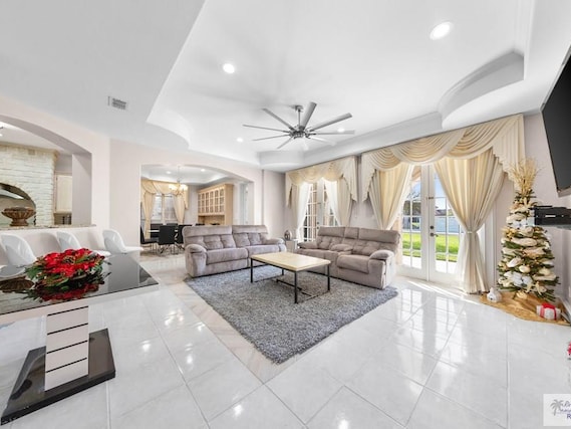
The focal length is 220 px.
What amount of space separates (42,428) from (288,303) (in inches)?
82.8

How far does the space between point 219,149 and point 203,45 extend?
11.0ft

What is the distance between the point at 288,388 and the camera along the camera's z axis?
1511mm

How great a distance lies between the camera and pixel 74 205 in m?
4.24

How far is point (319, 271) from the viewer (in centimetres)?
434

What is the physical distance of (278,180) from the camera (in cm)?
721

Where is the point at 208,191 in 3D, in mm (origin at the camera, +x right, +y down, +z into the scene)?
(-3228, -974, 9531)

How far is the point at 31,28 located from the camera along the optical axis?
5.99ft

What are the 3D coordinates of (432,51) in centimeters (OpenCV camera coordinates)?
(155, -170, 222)

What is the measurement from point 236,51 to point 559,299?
193 inches

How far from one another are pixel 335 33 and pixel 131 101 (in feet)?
8.59

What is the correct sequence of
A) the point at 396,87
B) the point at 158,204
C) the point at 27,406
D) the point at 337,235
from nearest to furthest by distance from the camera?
the point at 27,406
the point at 396,87
the point at 337,235
the point at 158,204

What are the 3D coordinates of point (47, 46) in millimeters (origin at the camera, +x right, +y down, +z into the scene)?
(-2028, -1437, 2006)

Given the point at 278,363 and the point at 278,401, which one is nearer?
the point at 278,401

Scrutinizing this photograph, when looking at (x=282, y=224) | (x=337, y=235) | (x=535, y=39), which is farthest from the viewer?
(x=282, y=224)

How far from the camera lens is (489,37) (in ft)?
6.56

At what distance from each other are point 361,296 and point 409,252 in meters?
1.85

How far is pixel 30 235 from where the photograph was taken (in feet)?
10.6

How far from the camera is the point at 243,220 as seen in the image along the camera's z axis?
330 inches

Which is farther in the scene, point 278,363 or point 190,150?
point 190,150

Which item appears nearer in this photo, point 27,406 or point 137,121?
point 27,406

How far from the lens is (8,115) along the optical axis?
2885 millimetres

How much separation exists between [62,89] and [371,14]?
3.41 m
